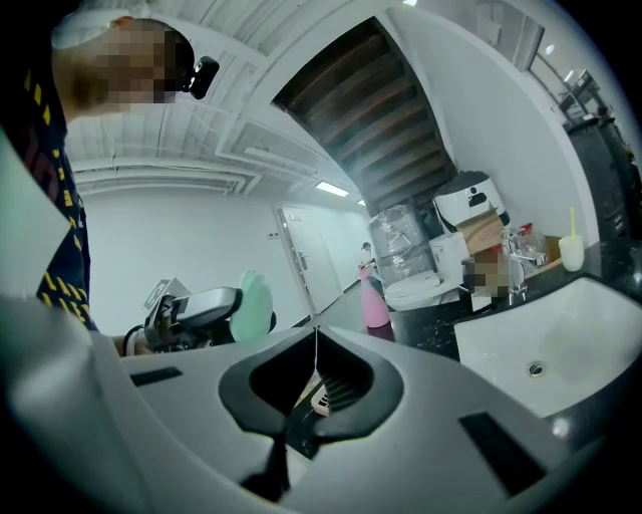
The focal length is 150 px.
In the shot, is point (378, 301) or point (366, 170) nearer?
point (378, 301)

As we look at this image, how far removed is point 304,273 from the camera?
2567mm

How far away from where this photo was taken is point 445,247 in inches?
31.81

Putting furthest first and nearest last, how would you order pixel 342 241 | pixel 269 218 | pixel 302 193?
pixel 342 241 → pixel 302 193 → pixel 269 218

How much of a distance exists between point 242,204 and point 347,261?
2.595 meters

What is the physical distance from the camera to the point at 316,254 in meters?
2.937

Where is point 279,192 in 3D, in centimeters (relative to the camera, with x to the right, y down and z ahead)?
(-79.8, -118.1, 274.5)

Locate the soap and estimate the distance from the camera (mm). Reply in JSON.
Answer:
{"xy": [253, 302], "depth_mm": 139}

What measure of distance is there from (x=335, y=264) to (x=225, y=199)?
2.412 meters

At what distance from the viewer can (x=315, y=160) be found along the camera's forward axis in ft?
7.879

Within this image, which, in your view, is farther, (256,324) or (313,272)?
(313,272)

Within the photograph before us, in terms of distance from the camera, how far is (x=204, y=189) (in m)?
1.697

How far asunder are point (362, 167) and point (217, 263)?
214.9 centimetres

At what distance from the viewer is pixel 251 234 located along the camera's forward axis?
6.831 feet

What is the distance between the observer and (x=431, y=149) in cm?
136.6

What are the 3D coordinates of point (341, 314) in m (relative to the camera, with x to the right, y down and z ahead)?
(0.353, 1.046, 2.487)

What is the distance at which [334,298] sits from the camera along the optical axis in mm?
2919

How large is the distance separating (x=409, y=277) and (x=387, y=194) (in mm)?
1436
